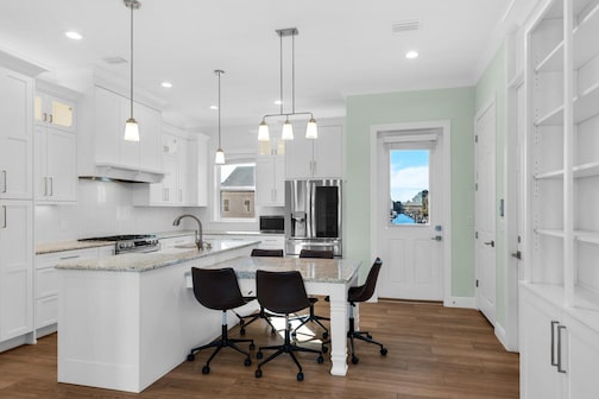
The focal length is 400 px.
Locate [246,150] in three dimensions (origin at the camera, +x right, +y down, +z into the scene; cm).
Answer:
(-92, -86, 710)

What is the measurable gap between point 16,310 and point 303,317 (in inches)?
106

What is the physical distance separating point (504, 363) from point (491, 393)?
2.04ft

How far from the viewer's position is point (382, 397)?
2561mm

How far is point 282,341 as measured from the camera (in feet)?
12.1

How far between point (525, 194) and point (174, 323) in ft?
8.60

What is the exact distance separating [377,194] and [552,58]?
342 centimetres

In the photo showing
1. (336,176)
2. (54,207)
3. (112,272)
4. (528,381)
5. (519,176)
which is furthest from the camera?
(336,176)

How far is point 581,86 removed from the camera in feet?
6.72

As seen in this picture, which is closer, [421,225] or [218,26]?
[218,26]

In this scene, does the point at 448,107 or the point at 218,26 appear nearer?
the point at 218,26

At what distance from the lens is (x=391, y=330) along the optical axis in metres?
3.99

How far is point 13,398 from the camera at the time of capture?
8.71ft

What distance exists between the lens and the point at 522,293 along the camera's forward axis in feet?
6.85

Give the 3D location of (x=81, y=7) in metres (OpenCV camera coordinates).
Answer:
(-1.69, -1.49, 3.24)

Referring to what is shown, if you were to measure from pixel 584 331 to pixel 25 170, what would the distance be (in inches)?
170

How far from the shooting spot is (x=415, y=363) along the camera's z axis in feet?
10.2

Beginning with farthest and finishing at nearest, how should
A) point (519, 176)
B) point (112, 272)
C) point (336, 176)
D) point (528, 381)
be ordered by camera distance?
point (336, 176), point (519, 176), point (112, 272), point (528, 381)

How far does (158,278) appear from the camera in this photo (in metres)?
2.91

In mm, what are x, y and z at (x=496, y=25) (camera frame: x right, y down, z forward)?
(1720, -1514, 3468)

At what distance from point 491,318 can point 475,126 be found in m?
2.29

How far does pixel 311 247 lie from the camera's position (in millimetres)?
5638

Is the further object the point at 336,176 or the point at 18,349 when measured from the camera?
the point at 336,176
